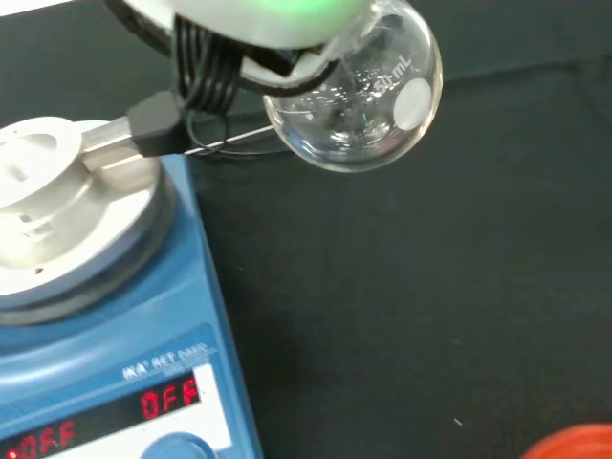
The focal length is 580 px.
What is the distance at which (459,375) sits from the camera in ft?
1.049

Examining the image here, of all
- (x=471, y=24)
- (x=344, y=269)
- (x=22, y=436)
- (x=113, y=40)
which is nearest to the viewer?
(x=22, y=436)

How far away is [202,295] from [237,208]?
142 mm

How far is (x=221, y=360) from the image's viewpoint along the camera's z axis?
295mm

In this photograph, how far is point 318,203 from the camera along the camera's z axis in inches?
17.08

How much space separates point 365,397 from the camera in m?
0.320

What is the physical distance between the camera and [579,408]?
0.296 meters

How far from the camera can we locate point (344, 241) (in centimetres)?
40.2

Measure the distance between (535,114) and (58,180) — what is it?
0.348m

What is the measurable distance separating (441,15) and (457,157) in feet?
0.716

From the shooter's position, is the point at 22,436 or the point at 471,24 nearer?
the point at 22,436

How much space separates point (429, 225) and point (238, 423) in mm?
191

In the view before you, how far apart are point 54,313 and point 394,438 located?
190 mm

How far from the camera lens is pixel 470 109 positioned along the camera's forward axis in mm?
478

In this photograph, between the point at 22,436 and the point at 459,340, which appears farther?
the point at 459,340

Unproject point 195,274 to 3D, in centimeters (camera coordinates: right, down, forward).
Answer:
(-6.2, 2.5, 32.2)

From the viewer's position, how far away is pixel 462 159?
43.9cm

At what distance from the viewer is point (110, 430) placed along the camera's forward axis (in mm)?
283

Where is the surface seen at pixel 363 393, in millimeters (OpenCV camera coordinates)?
(30, 90, 322)

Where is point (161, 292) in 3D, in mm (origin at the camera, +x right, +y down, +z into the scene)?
(-80, 34, 318)

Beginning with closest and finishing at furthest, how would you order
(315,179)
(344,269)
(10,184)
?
1. (10,184)
2. (344,269)
3. (315,179)

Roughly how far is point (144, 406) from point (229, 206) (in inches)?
7.60

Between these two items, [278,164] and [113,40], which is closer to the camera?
[278,164]
